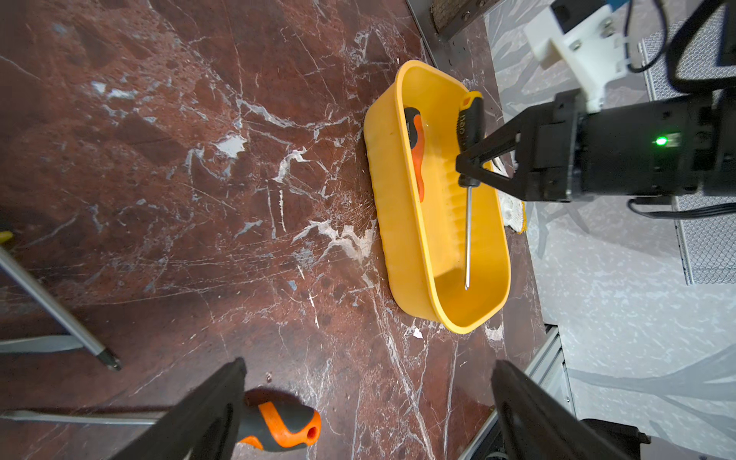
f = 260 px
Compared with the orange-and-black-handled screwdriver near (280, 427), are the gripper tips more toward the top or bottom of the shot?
Top.
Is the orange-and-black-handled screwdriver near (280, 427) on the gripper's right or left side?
Left.
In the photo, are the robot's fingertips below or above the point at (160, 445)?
Above.
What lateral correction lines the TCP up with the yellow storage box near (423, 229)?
Right by 4.7 centimetres.
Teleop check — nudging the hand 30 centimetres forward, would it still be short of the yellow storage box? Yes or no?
No.
